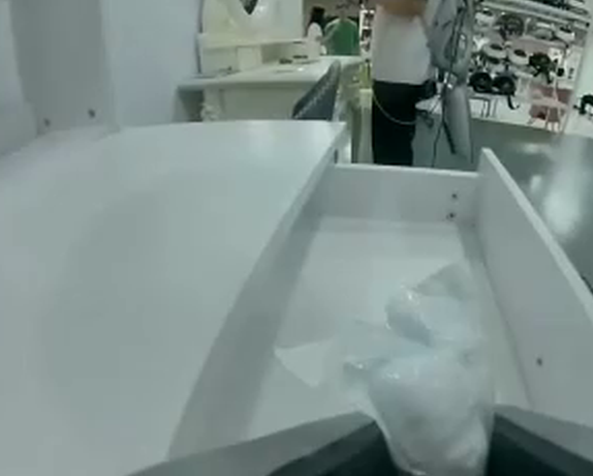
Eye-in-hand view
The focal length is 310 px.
**Question:** how far is the open white desk drawer at pixel (360,270) from the point at (197,336) in real life
**Answer:** 24.8 cm

**Question:** how far is the point at (197,205) from the person at pixel (403,7) in real life
**Answer:** 109.4 cm

**Question:** how far is the point at (585,154) from the point at (480,87) in real life
**Answer:** 153.4 cm

**Question:** how far is the point at (207,280) from the point at (416,201) in real life
**Answer:** 32.4 cm

**Question:** how far away is the person at pixel (403,7) from the camera in this shot
**Answer:** 90.8 cm

**Question:** So how far away from us is the point at (585,154) in this picture?
**Answer:** 228.6 cm

